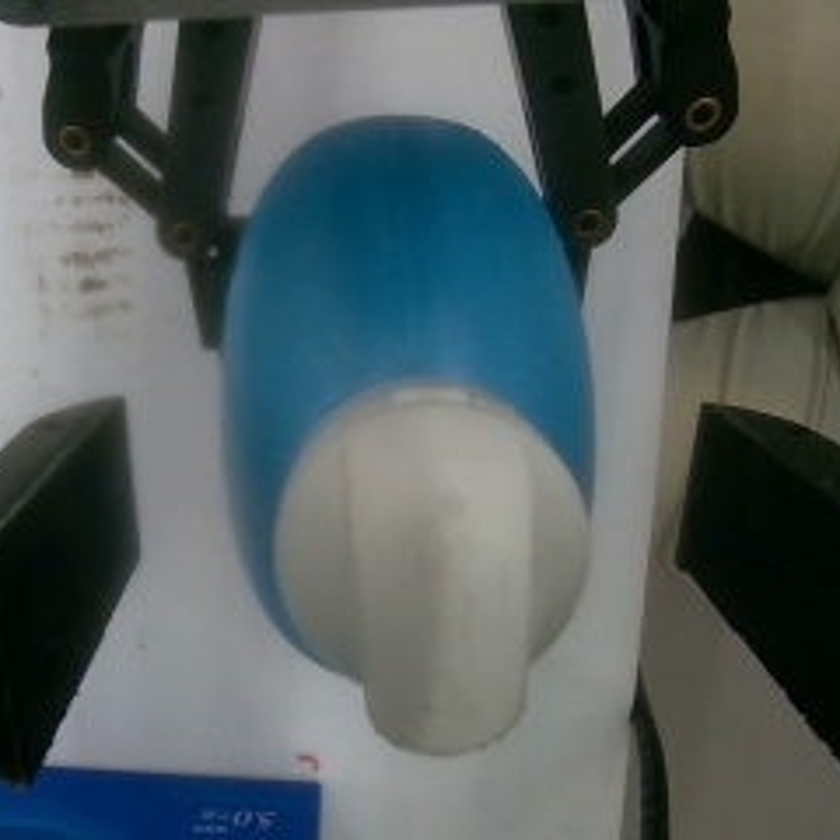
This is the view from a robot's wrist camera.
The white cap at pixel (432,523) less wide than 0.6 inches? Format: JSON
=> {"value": false}
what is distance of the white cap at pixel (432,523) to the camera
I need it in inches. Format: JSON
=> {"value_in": 2.9}
